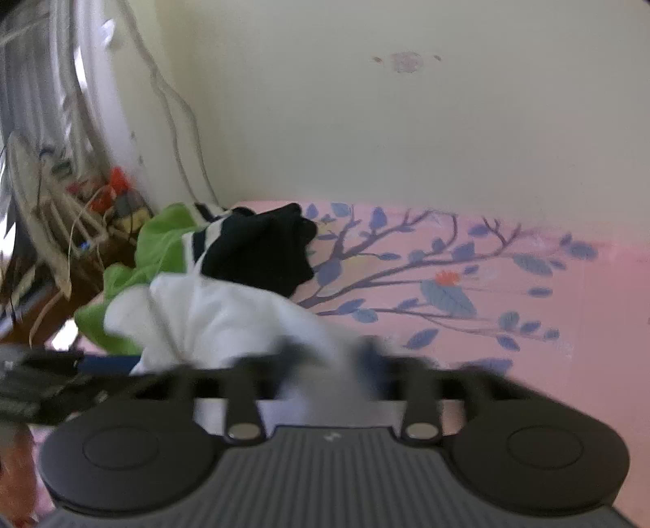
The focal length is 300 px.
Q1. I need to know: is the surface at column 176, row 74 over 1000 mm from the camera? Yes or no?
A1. No

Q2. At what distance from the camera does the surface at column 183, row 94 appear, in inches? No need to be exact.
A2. The depth is 21 in.

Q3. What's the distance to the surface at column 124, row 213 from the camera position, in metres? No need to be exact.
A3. About 0.63 m.

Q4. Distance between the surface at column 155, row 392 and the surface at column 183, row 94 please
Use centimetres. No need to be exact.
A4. I get 70 cm.

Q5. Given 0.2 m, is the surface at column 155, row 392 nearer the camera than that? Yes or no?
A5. Yes

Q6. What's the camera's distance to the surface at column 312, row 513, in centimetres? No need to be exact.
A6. Estimated at 4 cm.

